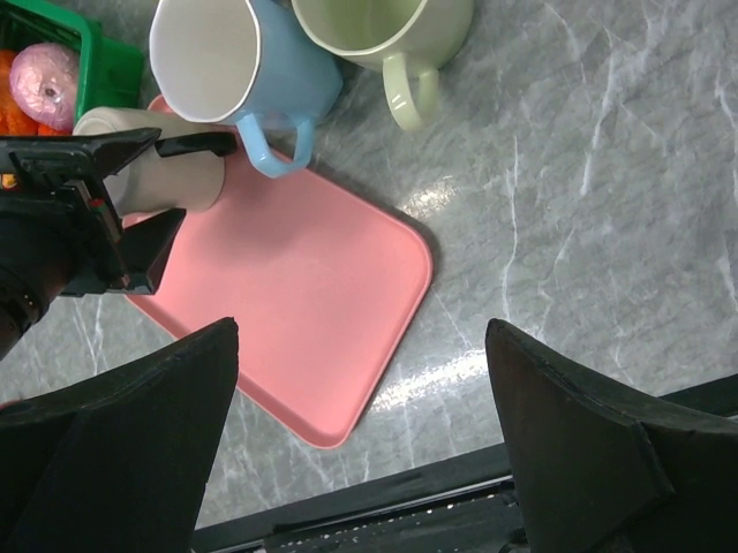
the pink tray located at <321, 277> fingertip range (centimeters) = 23.5
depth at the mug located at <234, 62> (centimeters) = 26.3
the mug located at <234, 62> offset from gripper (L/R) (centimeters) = left by 8.0
